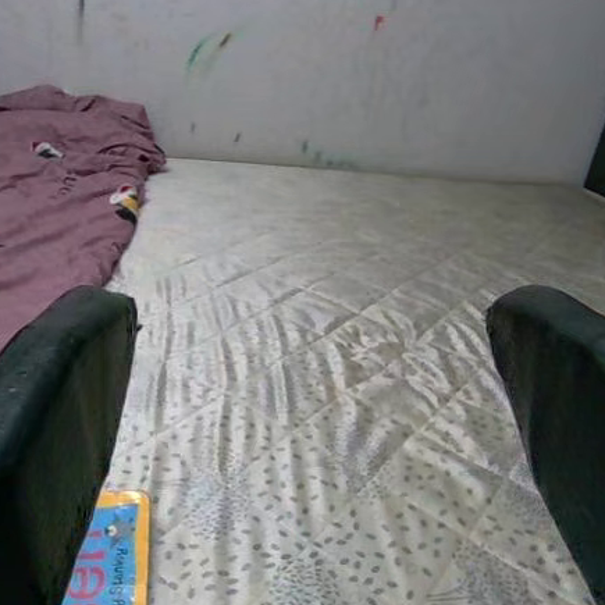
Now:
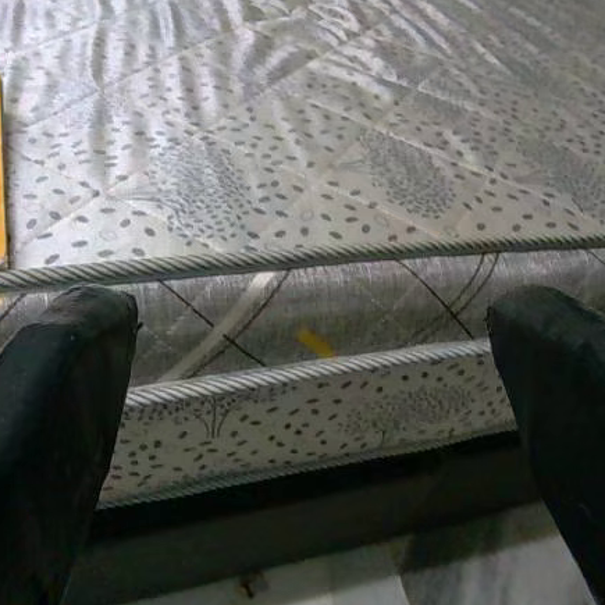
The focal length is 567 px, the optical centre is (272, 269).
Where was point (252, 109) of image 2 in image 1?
[355, 512]
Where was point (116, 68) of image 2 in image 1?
[238, 456]
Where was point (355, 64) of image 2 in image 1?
[447, 444]
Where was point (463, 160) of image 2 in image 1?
[561, 589]
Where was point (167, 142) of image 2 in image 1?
[281, 560]
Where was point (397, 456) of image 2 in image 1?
out of view
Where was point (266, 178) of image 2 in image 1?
out of view
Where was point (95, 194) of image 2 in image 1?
out of view
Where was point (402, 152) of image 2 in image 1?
[498, 575]
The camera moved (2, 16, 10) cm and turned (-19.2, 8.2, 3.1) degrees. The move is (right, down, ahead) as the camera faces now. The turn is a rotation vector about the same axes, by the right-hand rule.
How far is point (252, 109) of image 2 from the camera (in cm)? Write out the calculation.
Match in image 1: (355, 512)
Lens distortion: small
Corrected for the turn = (355, 512) rotated by (19.2, -8.2, -3.1) degrees = (276, 305)
Disparity in y = 305 - 109 = 196 px
Pixels from centre = 305 - 269 = 36 px
Depth = (focal length * move down - pixels from centre * move ahead) / disparity = (567 * 16 - 36 * 10) / 196 = (9072 - 360) / 196 = 8712 / 196 = 44.4 cm
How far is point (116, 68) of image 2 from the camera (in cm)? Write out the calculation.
Match in image 1: (238, 456)
Lens distortion: small
Corrected for the turn = (238, 456) rotated by (19.2, -8.2, -3.1) degrees = (163, 265)
Disparity in y = 265 - 68 = 197 px
Pixels from centre = 265 - 269 = -4 px
Depth = (focal length * move down - pixels from centre * move ahead) / disparity = (567 * 16 - (-4) * 10) / 197 = (9072 - (-40)) / 197 = 9112 / 197 = 46.3 cm
